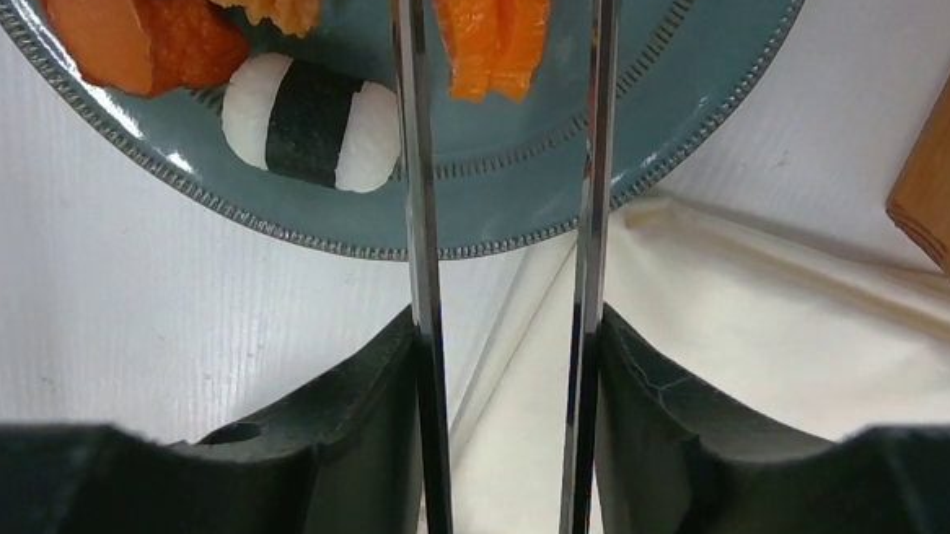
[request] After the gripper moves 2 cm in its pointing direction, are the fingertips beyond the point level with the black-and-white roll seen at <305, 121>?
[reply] no
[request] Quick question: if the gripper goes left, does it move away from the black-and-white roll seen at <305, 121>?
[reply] no
